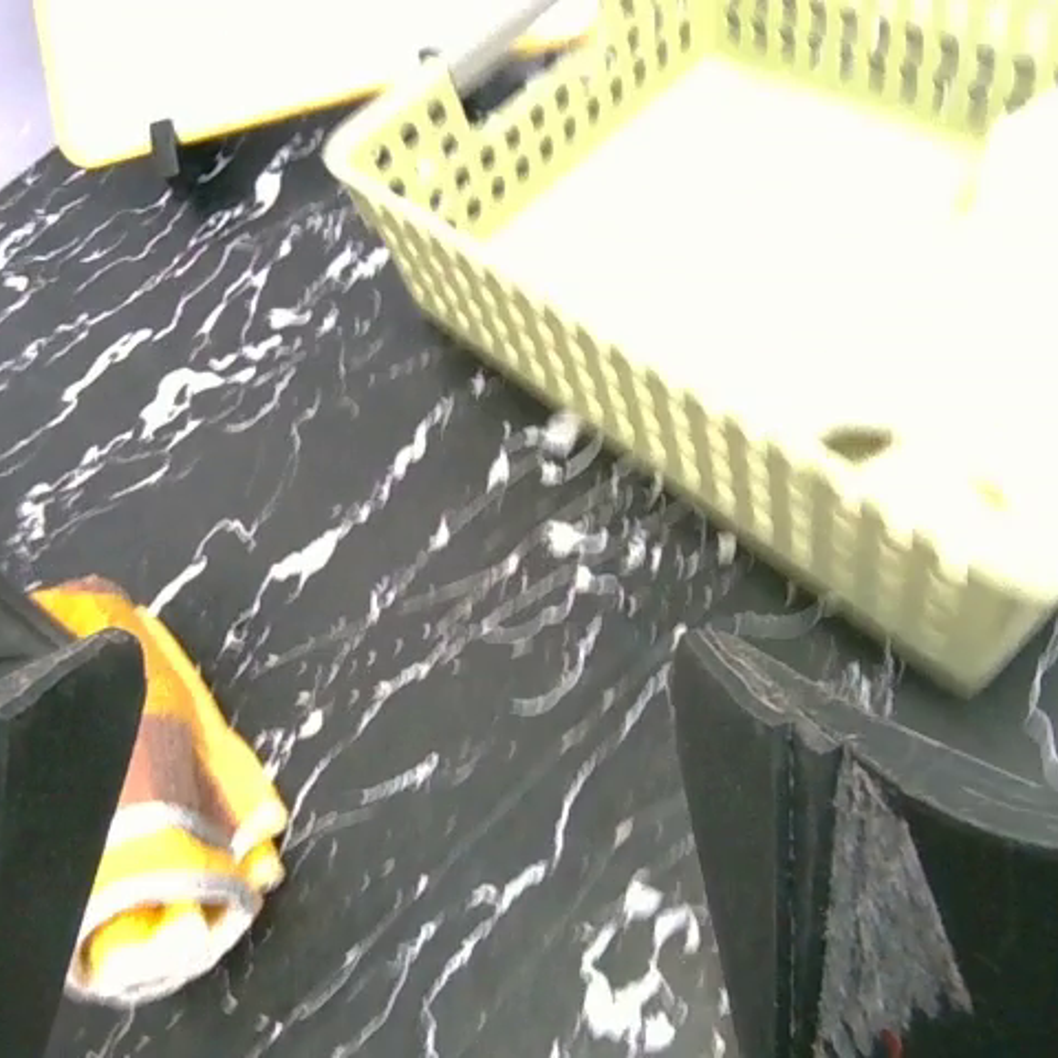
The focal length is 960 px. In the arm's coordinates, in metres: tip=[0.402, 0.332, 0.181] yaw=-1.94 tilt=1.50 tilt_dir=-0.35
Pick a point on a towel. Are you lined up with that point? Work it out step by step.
Towel: pixel (186, 876)
Spot straight below the gripper: (567, 904)
Gap right in the picture ~ -0.101 m
Gap up in the picture ~ 0.006 m
Picture right, in the arm's axes = (cos(yaw), sin(yaw)) = (cos(-1.94), sin(-1.94)) = (-0.361, -0.933)
Picture up, in the arm's axes = (-sin(yaw), cos(yaw)) = (0.933, -0.361)
Move = gap right * picture right + gap up * picture up = -0.101 * (-0.361, -0.933) + 0.006 * (0.933, -0.361) = (0.042, 0.092) m
Goal = tip + move = (0.402, 0.332) + (0.042, 0.092) = (0.444, 0.424) m
Distance to move = sqrt(0.042**2 + 0.092**2) = 0.101 m
Lined up (within 0.02 m)? 0.101 >= 0.02, so no
